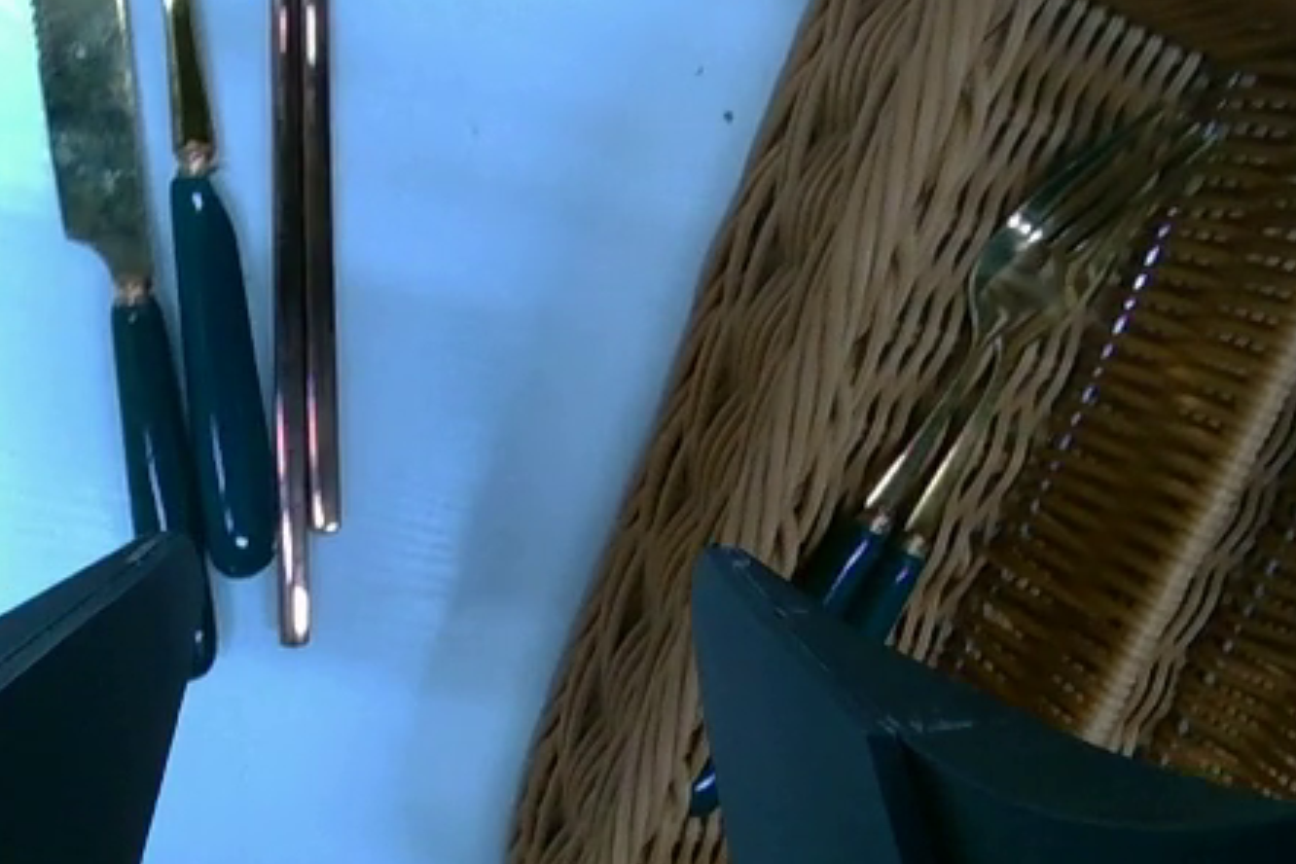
What depth does the camera see the teal handle at pixel 232,442 at? No need to be exact.
Along the camera's viewing axis, the teal handle at pixel 232,442 is 23 cm out.
From end to end, how long is the teal handle at pixel 232,442? No need to be exact.
The maximum extent of the teal handle at pixel 232,442 is roughly 8 cm.
